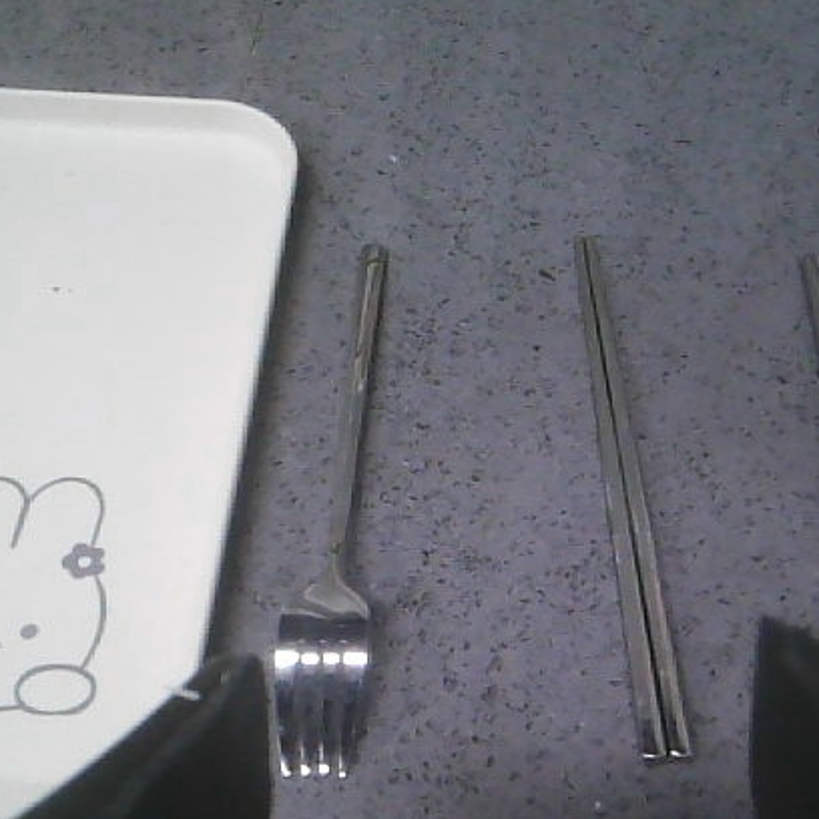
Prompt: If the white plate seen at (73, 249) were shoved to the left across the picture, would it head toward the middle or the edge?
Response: the edge

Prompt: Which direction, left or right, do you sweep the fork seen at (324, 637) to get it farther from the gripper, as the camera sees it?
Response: left

